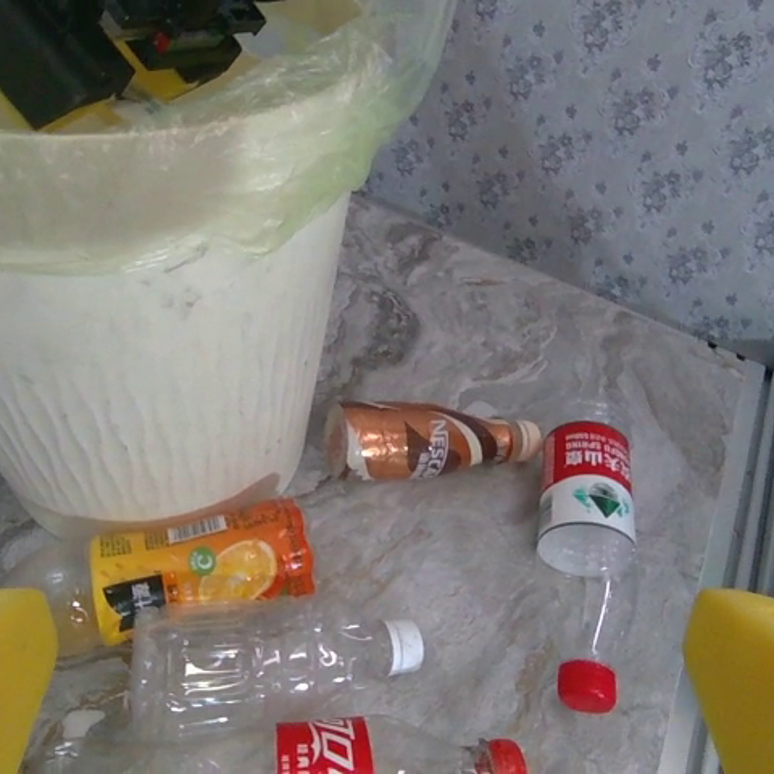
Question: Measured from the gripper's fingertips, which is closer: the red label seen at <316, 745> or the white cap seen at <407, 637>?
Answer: the red label

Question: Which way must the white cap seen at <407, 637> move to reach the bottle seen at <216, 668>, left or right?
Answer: left

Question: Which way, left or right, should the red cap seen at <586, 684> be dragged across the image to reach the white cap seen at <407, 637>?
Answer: left

